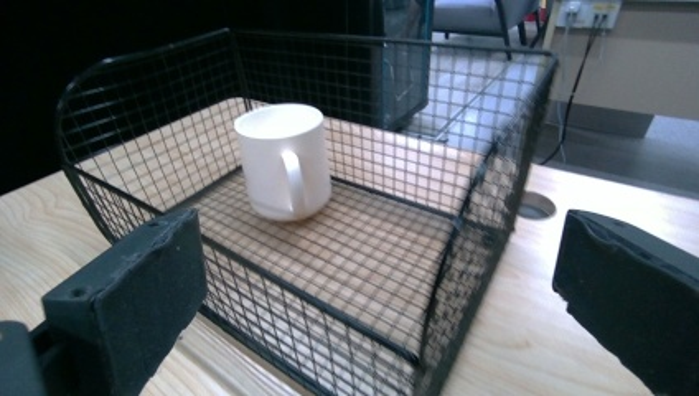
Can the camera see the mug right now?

yes

